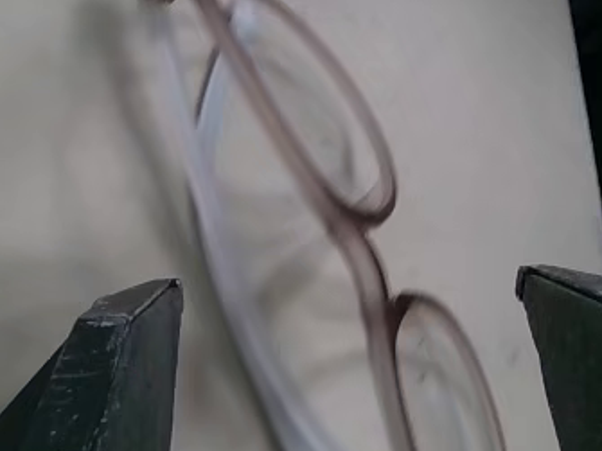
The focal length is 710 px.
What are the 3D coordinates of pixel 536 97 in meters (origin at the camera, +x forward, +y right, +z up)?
(0.197, 0.065, 0.035)

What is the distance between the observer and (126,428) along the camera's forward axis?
71mm

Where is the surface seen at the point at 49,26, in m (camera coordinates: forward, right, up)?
(0.134, -0.048, 0.038)

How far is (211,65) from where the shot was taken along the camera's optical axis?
0.148 metres

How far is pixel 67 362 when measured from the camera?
0.239 feet

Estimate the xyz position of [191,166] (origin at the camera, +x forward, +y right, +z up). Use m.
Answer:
(0.139, -0.022, 0.012)

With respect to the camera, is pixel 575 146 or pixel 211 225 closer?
pixel 211 225

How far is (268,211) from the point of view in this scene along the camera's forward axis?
146 millimetres

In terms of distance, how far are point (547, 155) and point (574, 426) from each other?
0.115 m

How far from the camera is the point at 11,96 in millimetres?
125

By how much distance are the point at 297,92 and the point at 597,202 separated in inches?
3.74

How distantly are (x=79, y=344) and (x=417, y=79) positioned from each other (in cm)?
12.4

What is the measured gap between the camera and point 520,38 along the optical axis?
0.200 m

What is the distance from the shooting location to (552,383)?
98mm

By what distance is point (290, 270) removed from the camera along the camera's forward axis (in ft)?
0.471

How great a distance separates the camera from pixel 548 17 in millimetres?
208

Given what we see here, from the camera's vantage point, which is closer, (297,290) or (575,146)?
(297,290)

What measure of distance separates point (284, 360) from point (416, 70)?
82mm

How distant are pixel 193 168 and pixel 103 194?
19 millimetres

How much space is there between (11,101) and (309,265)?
2.56 inches
